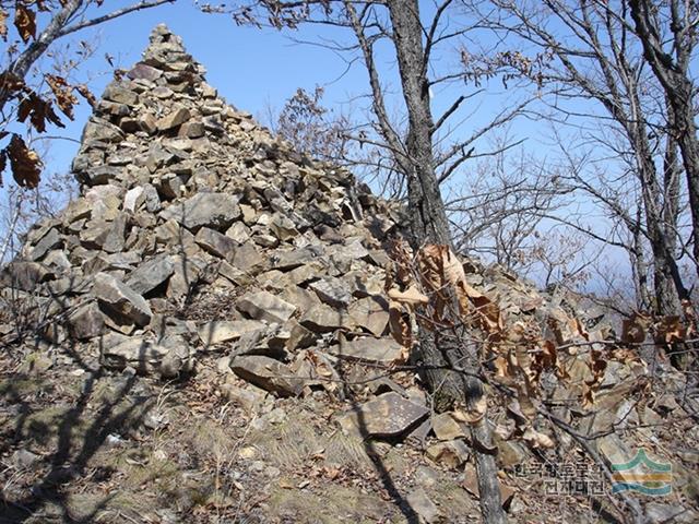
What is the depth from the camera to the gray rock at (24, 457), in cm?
391.2
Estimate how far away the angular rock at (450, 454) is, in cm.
484.4
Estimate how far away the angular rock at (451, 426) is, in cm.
507.4
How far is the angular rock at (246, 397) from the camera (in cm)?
491.4
